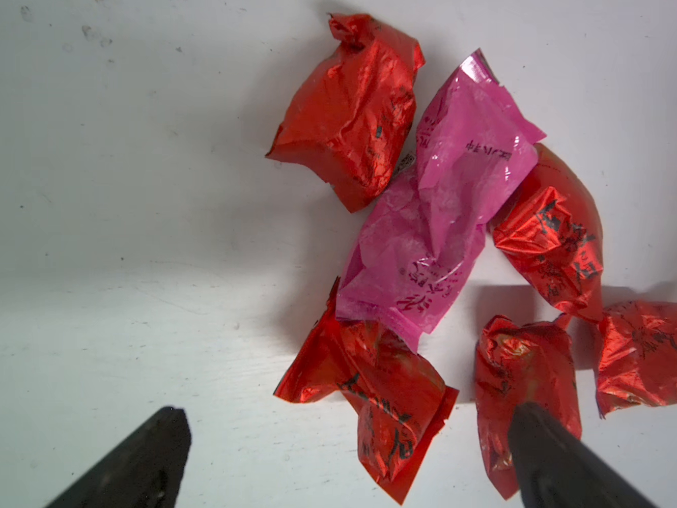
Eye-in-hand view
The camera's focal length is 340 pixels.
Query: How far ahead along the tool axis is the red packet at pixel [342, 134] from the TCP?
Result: The red packet at pixel [342, 134] is 81 millimeters ahead.
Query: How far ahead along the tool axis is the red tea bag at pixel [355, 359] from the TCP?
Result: The red tea bag at pixel [355, 359] is 44 millimeters ahead.
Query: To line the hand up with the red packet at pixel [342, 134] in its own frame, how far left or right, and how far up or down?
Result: To center the red packet at pixel [342, 134] on the tool axis, the gripper moves 5 millimeters left and 56 millimeters up.
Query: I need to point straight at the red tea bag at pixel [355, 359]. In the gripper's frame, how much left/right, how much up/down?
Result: The sideways and vertical offset from the gripper's axis to the red tea bag at pixel [355, 359] is 1 millimeter to the right and 24 millimeters down.
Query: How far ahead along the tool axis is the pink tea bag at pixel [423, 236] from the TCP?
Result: The pink tea bag at pixel [423, 236] is 70 millimeters ahead.
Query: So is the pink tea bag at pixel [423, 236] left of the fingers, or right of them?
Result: Right, I think.
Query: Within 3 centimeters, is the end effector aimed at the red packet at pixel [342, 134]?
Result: No
